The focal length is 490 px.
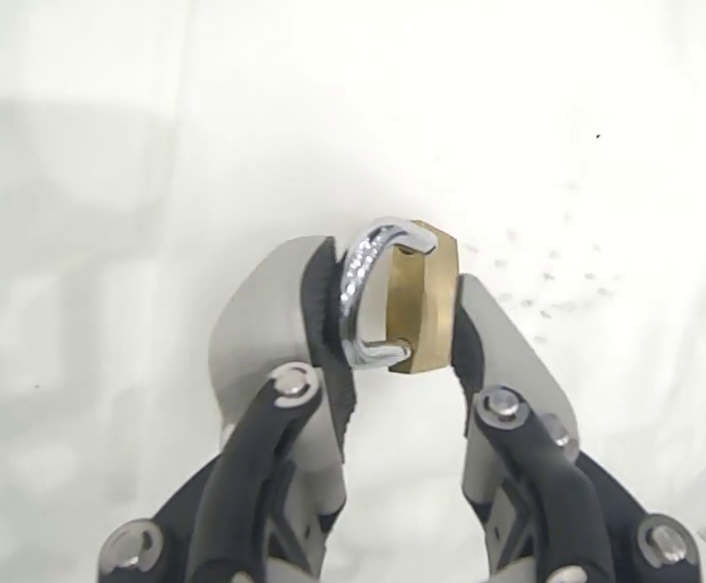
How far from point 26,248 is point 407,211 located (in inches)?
4.17

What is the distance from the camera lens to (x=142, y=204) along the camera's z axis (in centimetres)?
12.8

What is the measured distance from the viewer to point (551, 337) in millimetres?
217

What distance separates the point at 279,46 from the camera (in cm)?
13.2

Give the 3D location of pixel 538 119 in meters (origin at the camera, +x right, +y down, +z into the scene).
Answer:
(0.072, -0.067, 0.180)

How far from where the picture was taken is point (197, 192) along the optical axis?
0.436 ft

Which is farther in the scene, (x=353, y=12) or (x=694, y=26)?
(x=694, y=26)

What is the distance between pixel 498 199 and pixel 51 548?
0.180 m

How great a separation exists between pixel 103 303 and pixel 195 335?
0.025 m

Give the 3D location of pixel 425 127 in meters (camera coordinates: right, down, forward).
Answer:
(0.024, -0.055, 0.159)

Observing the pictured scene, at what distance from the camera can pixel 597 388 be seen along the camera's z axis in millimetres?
249

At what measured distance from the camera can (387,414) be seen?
0.183 metres

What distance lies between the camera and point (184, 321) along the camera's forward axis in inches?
5.50

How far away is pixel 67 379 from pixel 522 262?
0.162m

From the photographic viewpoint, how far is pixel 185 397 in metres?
0.146

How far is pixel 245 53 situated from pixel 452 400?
0.145 m

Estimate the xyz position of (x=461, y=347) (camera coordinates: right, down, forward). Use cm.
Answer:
(2.5, 1.3, 11.1)

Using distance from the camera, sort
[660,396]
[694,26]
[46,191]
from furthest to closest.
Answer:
[660,396]
[694,26]
[46,191]

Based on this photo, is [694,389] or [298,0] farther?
[694,389]

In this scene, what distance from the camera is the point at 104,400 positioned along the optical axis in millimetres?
136

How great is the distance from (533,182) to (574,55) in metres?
0.053

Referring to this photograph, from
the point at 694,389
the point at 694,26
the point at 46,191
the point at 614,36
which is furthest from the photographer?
the point at 694,389

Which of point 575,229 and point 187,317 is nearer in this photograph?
point 187,317
